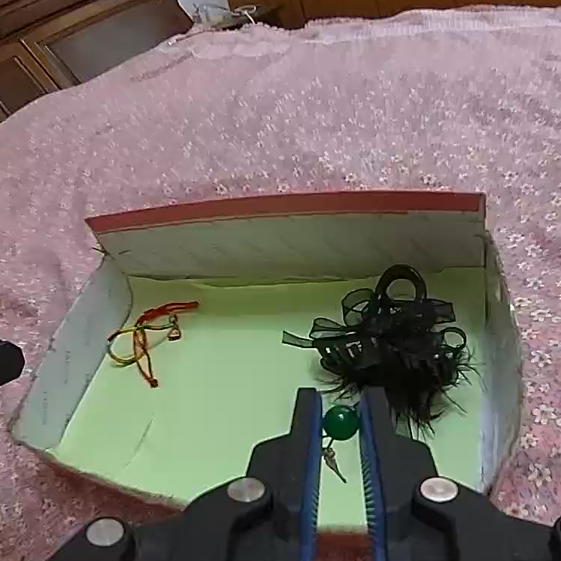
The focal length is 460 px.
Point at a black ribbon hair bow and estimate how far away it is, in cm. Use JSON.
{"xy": [387, 341], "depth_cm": 22.7}
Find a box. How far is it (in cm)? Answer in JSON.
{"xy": [270, 263], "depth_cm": 29.8}
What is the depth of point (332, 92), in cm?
54.5
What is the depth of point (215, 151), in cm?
51.7
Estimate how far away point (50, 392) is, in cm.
26.1
